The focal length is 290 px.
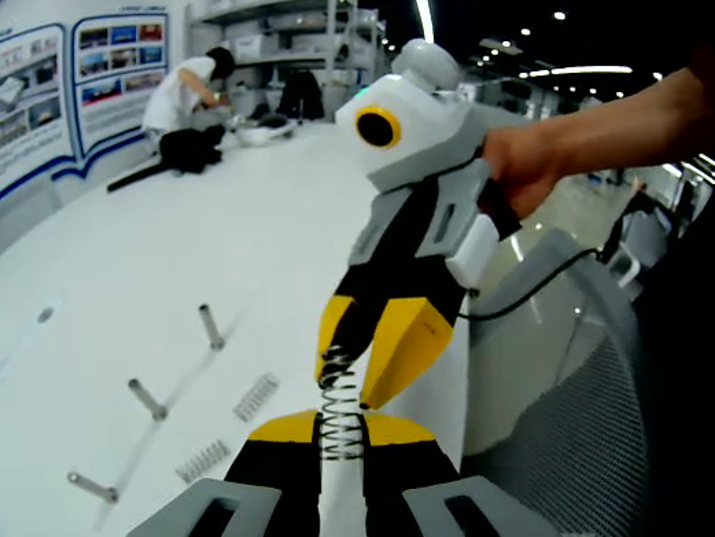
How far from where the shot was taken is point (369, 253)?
15.9cm

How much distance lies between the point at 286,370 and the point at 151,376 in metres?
0.149

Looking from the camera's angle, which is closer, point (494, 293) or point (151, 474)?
point (151, 474)

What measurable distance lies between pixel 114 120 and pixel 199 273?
2199 mm

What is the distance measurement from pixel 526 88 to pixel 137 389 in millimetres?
6422

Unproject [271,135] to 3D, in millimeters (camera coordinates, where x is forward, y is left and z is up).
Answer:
(991, 319, 510)

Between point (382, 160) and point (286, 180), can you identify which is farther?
point (286, 180)

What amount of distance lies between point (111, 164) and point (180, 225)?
1.978 meters

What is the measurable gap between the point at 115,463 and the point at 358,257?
0.931 ft

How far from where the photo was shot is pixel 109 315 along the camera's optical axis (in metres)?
0.287

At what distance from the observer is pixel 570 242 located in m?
0.248

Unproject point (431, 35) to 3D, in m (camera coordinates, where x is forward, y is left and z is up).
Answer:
(3.913, -1.450, 4.224)

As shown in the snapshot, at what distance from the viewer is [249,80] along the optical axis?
8.274 feet

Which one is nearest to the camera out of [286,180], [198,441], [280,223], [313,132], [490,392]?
[198,441]

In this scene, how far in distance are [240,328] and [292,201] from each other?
1.172 ft

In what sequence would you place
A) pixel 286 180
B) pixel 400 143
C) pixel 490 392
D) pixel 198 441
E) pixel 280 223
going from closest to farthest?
pixel 400 143 < pixel 198 441 < pixel 490 392 < pixel 280 223 < pixel 286 180

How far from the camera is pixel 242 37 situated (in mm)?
1812

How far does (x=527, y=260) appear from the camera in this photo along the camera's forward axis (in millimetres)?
303

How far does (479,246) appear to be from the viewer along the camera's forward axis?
0.407ft

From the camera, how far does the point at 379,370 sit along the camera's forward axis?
0.109m

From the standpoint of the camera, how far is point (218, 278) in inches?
14.75

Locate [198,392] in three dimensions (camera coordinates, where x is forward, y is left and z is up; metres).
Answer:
(0.234, 0.153, -0.120)

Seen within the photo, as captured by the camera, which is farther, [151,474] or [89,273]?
[89,273]
